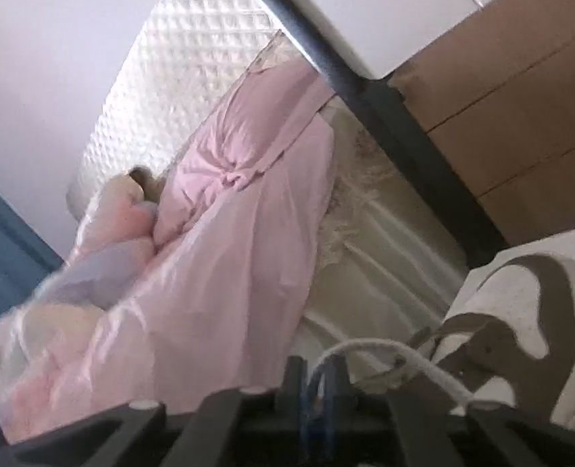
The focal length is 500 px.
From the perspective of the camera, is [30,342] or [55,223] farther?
[55,223]

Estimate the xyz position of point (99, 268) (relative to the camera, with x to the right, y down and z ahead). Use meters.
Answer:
(-0.438, 0.079, 1.118)

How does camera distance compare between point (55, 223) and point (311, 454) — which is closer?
point (311, 454)

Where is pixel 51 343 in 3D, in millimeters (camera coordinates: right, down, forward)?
(-453, 206, 873)

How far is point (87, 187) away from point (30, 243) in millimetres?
1300

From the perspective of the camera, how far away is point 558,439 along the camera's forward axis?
6.8 centimetres

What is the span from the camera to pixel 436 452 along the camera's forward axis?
68 millimetres

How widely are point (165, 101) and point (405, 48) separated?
1253mm

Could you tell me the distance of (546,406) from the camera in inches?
8.13

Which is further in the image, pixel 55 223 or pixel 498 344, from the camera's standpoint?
pixel 55 223

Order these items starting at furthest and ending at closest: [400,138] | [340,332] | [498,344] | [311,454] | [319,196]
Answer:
[319,196] → [340,332] → [400,138] → [498,344] → [311,454]

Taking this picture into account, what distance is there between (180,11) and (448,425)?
134.7 cm

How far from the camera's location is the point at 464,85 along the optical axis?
68.7cm

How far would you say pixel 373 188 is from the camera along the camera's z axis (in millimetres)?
864

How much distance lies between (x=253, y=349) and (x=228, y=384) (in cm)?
5.9

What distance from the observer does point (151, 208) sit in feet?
4.51

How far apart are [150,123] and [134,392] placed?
121.5cm

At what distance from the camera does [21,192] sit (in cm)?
283.7

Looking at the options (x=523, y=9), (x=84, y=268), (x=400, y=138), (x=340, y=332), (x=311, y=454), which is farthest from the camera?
(x=84, y=268)

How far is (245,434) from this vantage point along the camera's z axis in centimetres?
8.6

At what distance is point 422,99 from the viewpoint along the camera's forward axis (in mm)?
738

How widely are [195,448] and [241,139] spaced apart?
2.686 ft

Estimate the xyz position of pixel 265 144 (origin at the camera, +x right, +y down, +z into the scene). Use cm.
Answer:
(-3.7, -14.9, 84.1)
